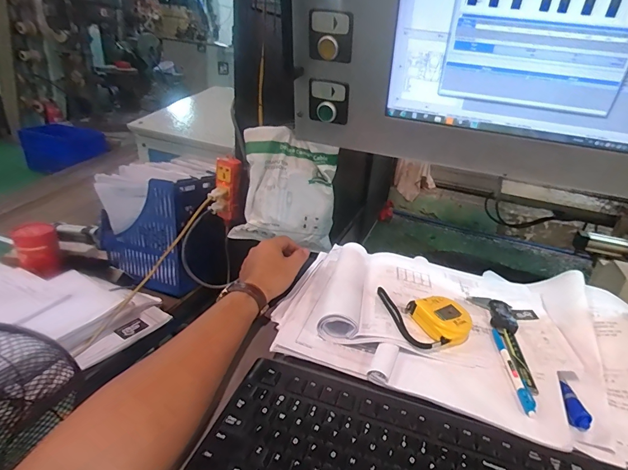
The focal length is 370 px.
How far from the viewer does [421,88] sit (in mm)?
486

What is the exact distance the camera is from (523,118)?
0.460 metres

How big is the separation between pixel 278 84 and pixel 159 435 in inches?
30.23

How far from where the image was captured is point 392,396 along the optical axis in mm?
399

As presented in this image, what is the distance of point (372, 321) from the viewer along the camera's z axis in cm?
47.8

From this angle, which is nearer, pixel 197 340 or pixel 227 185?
pixel 197 340

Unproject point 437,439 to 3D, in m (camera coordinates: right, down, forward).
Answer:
(0.123, 0.203, 0.356)

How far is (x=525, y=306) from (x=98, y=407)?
1.853 feet

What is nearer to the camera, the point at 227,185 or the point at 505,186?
the point at 227,185

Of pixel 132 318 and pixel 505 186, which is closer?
pixel 132 318

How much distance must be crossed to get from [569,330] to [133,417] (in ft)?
1.801

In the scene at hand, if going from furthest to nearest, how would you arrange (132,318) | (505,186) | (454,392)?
(505,186)
(132,318)
(454,392)

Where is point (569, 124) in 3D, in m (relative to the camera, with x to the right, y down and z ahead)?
(0.326, -0.141, 0.442)

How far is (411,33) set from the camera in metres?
0.456

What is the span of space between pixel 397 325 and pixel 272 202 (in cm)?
42.7

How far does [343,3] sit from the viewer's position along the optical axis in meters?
0.487

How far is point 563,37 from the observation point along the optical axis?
39.8 cm

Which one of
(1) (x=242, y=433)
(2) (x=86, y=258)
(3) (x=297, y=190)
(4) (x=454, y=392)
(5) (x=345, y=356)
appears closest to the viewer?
(1) (x=242, y=433)

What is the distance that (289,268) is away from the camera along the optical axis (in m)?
0.565

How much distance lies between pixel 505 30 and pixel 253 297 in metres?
0.453

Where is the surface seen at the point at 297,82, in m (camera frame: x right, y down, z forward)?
(-0.021, -0.218, 0.532)

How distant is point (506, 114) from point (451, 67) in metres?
0.097

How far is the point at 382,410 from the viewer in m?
0.385
